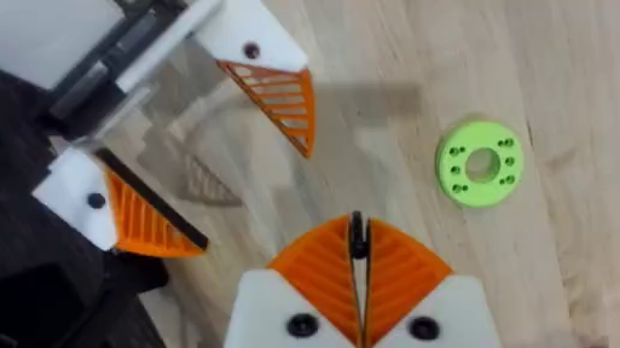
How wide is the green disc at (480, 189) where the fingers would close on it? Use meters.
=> 0.090 m
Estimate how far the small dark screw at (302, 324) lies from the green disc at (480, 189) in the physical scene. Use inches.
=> 13.9 in
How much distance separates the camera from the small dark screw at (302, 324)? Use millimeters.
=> 142 mm
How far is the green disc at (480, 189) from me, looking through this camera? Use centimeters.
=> 45.6 cm
